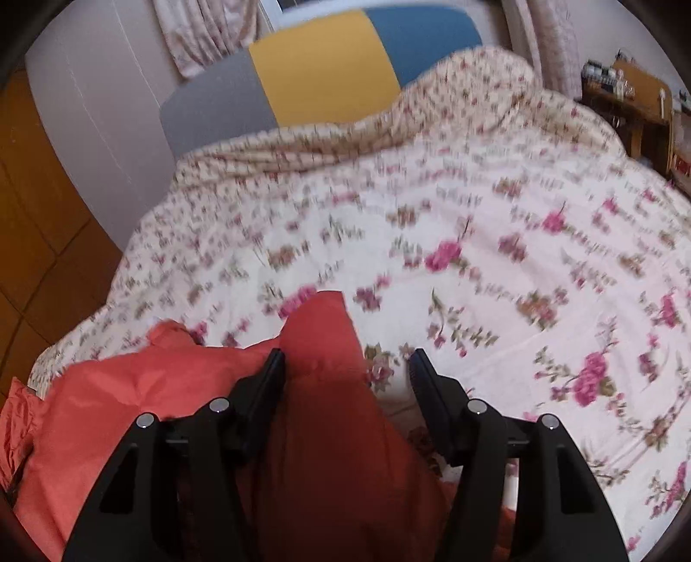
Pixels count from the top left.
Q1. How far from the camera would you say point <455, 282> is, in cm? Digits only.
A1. 15.2

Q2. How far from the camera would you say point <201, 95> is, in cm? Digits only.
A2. 59.6

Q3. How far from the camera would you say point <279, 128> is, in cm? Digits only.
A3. 67.3

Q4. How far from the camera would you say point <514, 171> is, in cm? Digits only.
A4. 20.3

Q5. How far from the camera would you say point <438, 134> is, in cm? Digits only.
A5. 64.9

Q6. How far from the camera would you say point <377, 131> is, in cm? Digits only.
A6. 60.9

